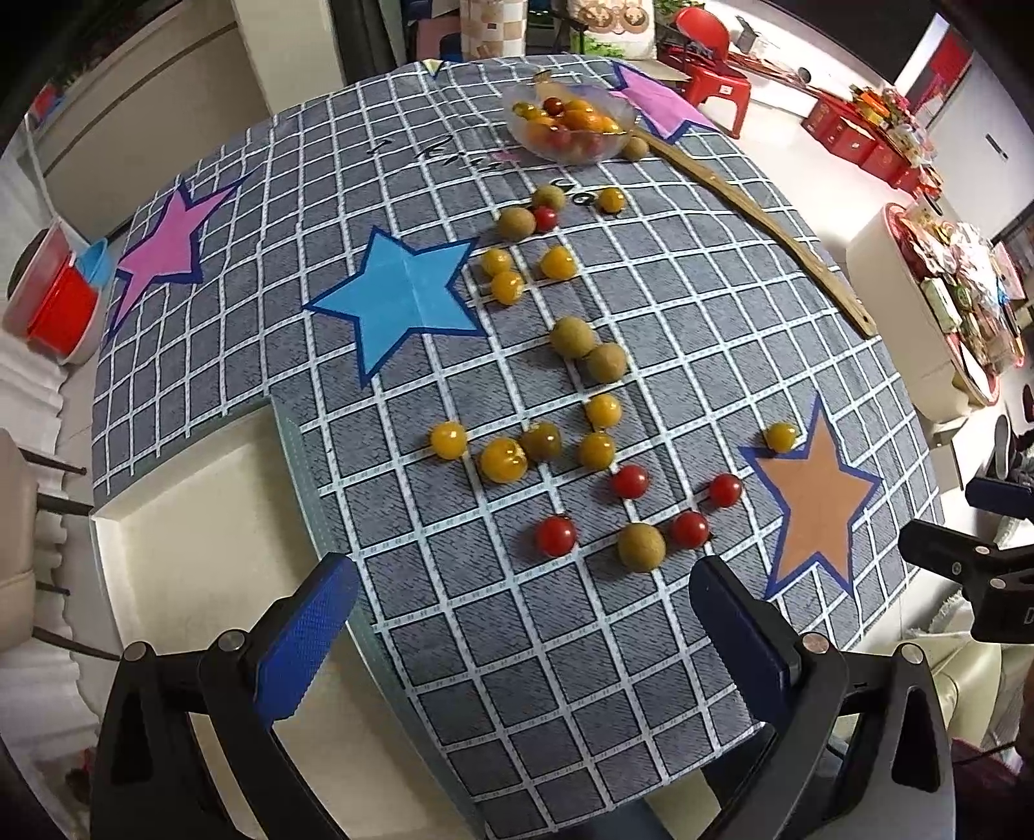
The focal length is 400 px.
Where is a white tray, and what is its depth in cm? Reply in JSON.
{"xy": [194, 536], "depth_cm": 19.7}
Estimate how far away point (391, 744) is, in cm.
17.5
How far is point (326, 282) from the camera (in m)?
0.25
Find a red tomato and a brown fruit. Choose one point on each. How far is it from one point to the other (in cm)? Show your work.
Red tomato: at (556, 535), depth ≈ 20.2 cm
Brown fruit: at (640, 546), depth ≈ 19.7 cm
Difference across the image ≈ 4.4 cm
Depth difference = 20.2 − 19.7 = 0.5 cm
Distance = √(difference across the image² + depth difference²) = √(4.4² + 0.5²) = 4.4 cm
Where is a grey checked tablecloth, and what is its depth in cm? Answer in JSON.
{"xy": [452, 614], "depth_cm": 20.3}
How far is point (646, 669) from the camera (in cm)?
19.8
